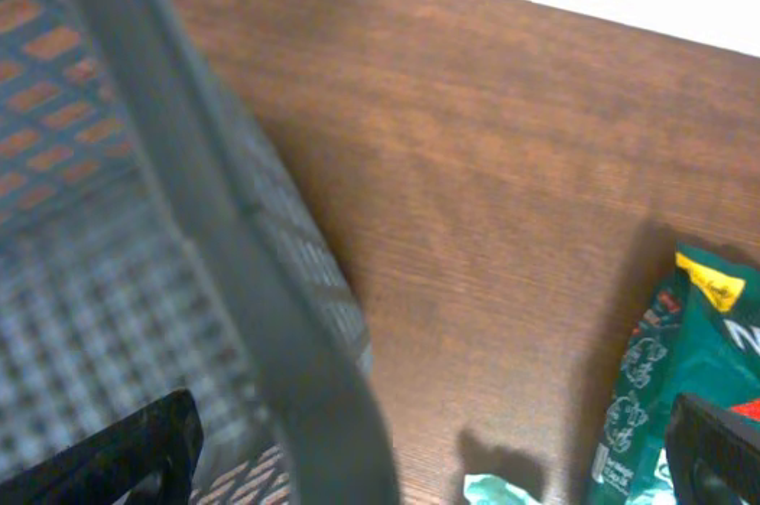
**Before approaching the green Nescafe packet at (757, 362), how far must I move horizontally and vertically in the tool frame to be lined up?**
right 19.8cm, then down 11.5cm

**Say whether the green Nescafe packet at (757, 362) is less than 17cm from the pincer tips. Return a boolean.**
false

